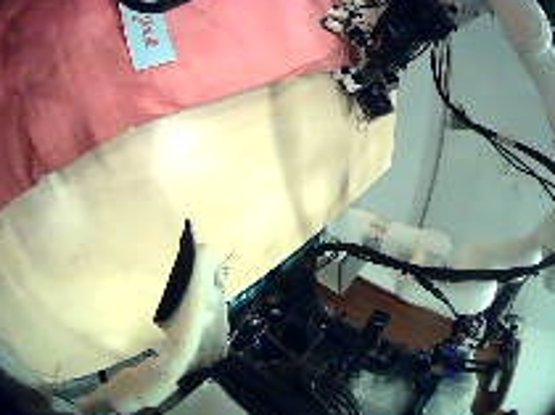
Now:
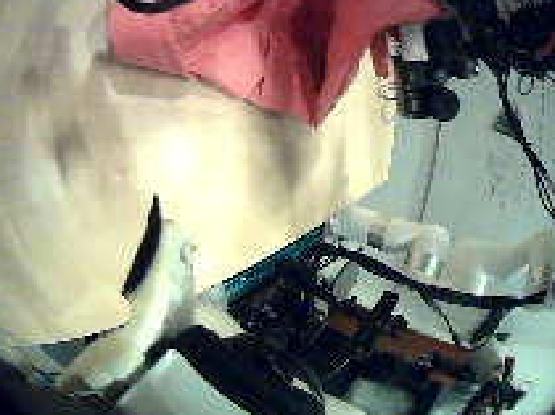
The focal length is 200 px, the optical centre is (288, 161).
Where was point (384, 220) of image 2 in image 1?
[383, 222]
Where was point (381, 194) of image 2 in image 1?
[387, 173]
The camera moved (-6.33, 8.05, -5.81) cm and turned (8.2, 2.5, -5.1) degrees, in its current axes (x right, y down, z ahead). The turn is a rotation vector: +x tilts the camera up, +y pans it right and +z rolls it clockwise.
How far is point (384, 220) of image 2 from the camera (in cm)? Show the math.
Same point in image 1: (383, 222)
Lens distortion: too large to triangulate
Estimated depth ≈ 47.4 cm
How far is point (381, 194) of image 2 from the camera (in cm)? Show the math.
Same point in image 1: (387, 173)
Lens distortion: too large to triangulate
Estimated depth ≈ 125.7 cm
